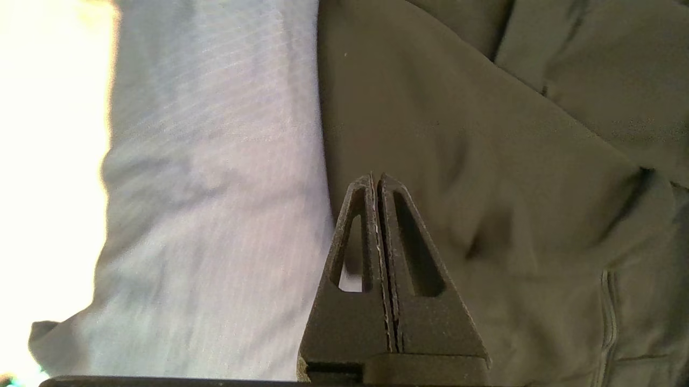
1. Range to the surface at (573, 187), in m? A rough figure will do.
0.36 meters
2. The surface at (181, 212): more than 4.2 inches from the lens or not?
yes
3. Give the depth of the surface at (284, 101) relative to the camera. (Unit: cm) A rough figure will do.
26 centimeters
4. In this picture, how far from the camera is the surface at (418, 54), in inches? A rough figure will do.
11 inches
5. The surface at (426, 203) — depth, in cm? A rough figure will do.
29 centimeters
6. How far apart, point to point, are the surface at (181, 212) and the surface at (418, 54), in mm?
217 millimeters
